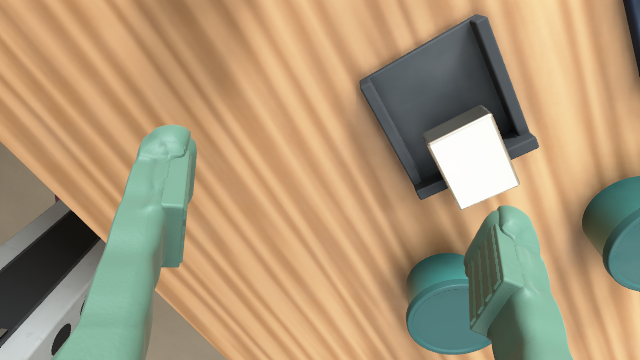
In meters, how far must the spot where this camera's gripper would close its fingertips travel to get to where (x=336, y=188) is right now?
0.260

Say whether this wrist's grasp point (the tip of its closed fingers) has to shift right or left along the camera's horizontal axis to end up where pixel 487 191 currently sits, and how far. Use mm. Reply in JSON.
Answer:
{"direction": "right", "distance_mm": 138}

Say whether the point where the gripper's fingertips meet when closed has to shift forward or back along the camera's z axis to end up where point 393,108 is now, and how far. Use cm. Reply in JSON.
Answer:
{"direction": "forward", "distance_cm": 20.8}

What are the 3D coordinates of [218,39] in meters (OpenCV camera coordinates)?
(-0.089, -0.123, 0.331)

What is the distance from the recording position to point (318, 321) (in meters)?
0.491

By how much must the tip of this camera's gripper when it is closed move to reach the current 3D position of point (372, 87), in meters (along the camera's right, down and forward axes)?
(0.037, -0.085, 0.183)

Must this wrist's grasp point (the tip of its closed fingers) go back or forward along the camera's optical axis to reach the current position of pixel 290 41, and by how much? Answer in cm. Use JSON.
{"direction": "forward", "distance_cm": 19.3}

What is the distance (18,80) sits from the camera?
358 mm

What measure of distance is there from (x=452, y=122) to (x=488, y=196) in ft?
0.240

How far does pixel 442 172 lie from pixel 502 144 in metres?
0.051

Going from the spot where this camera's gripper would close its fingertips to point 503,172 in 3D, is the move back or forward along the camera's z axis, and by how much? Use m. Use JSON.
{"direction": "forward", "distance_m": 0.182}

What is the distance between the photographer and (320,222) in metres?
0.417

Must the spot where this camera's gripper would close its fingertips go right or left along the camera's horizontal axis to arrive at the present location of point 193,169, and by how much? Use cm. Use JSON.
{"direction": "left", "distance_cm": 4.8}

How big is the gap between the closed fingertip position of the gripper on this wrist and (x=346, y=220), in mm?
282

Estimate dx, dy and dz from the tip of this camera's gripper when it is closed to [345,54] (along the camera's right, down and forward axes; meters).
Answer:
(0.016, -0.117, 0.195)

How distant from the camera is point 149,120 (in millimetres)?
370

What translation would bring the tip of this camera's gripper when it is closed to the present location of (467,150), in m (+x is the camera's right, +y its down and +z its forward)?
(0.114, -0.031, 0.174)

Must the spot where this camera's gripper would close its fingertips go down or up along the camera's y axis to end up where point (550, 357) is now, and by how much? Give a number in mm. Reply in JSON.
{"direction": "down", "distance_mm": 32}

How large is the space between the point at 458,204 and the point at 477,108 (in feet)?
0.277

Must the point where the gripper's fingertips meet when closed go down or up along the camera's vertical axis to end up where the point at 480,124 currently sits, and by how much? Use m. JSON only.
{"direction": "up", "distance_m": 0.051}
